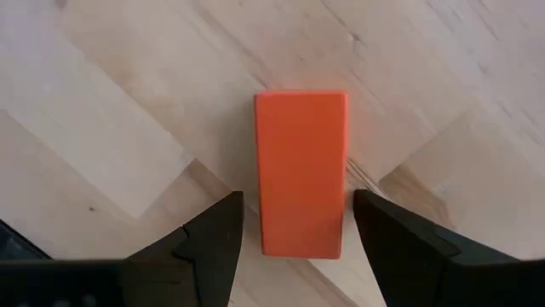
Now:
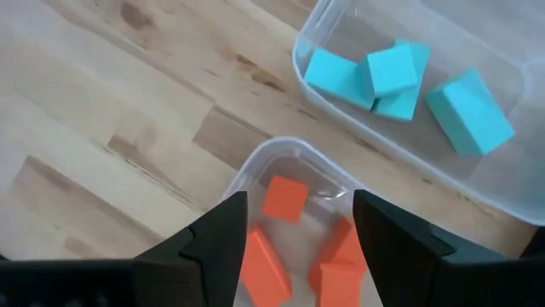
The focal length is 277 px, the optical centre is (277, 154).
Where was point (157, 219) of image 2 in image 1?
out of view
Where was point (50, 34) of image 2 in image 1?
out of view
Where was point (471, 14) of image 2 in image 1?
out of view
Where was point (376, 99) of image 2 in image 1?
out of view
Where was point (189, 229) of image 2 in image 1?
on the gripper
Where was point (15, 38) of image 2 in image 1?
out of view
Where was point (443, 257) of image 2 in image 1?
on the gripper
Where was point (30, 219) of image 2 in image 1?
hidden
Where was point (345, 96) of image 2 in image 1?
out of view
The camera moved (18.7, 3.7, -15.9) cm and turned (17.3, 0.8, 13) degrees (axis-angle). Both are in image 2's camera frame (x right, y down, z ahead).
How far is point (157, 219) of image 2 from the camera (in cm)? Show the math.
Same point in image 1: out of view, so can't triangulate
Depth by eye ≈ 24.9 cm
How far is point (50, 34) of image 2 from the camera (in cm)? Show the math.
Same point in image 1: out of view, so can't triangulate
Depth by eye ≈ 24.4 cm
